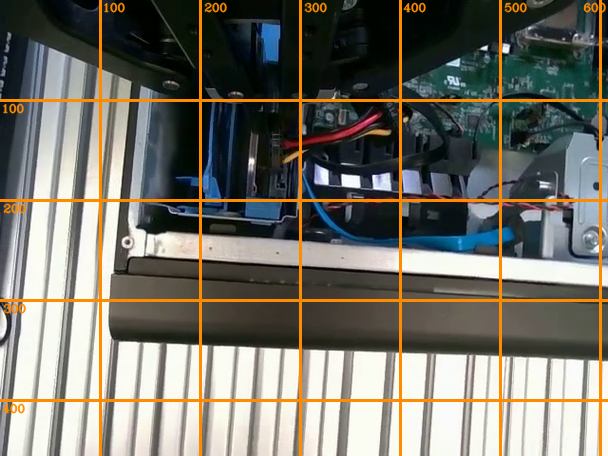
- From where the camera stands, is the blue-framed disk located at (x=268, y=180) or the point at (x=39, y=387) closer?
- The blue-framed disk located at (x=268, y=180)
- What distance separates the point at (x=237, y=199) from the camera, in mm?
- 206 mm
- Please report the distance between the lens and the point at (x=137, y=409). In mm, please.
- 319 mm
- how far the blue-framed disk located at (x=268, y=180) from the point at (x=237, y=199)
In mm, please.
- 32 mm
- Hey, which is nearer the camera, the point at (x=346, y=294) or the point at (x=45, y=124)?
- The point at (x=346, y=294)
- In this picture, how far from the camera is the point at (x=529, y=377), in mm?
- 365 mm
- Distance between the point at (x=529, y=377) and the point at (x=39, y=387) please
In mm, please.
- 448 mm
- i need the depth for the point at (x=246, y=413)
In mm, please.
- 330 mm
